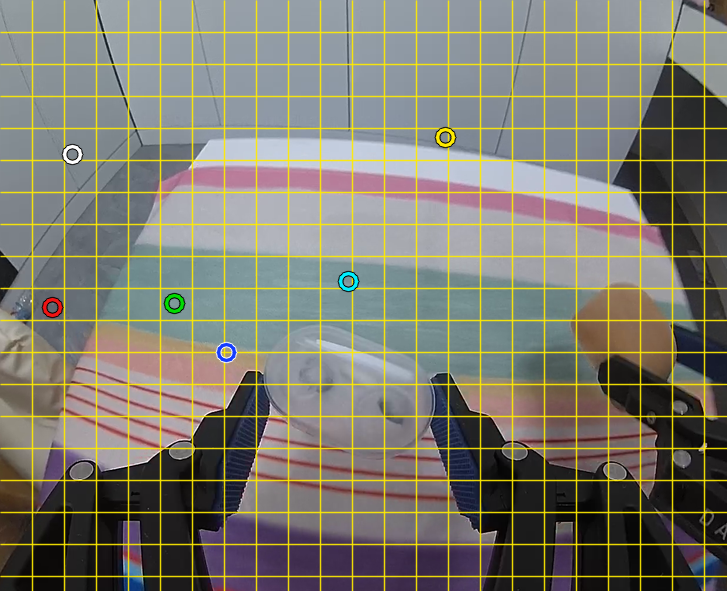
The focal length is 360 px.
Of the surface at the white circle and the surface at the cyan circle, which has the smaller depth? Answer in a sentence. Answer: Out of the surface at the white circle and the surface at the cyan circle, closest to the camera is the surface at the cyan circle.
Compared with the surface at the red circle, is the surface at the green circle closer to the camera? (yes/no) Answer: yes
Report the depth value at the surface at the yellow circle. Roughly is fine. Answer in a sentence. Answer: The distance between the lens and the surface at the yellow circle is 1.01 metres.
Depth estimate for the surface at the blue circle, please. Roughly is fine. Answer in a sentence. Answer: The camera sees the surface at the blue circle at a depth of 0.23 metres.
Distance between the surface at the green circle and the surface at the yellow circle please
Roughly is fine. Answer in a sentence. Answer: The Euclidean distance from the surface at the green circle to the surface at the yellow circle measures 0.99 metres.
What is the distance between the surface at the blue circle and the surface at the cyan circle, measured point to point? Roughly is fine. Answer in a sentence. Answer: The straight-line distance between the surface at the blue circle and the surface at the cyan circle is 0.10 metres.
